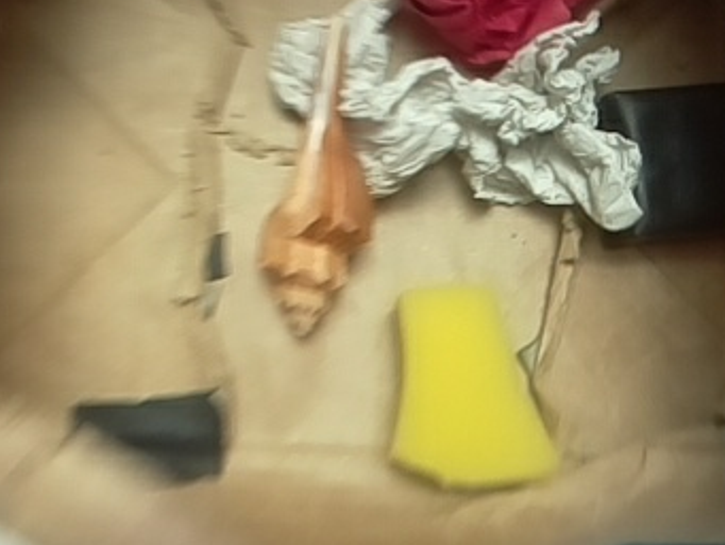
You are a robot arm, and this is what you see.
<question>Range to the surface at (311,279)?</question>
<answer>7.5 inches</answer>
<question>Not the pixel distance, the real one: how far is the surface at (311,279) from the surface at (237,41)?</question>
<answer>3.1 inches</answer>
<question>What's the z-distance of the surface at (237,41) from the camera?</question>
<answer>8.4 inches</answer>
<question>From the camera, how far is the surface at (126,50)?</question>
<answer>8.3 inches</answer>
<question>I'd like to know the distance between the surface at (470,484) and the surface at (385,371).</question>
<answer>1.6 inches</answer>
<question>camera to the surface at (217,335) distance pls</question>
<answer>7.9 inches</answer>
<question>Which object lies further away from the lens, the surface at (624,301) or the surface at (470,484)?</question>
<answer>the surface at (624,301)</answer>
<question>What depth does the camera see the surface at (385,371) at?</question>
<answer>8.0 inches</answer>
